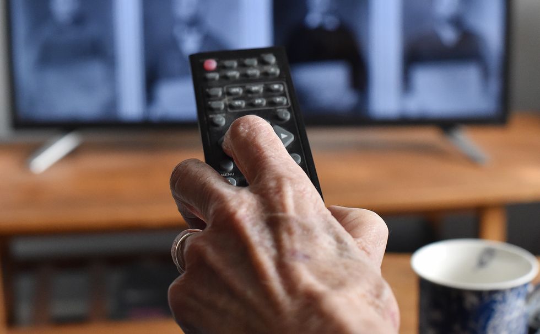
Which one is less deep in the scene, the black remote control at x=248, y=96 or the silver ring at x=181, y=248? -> The silver ring is closest.
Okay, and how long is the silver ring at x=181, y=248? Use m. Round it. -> Around 0.02 m, longest side.
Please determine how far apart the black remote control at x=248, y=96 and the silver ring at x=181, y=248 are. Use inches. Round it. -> The distance is about 5 in.
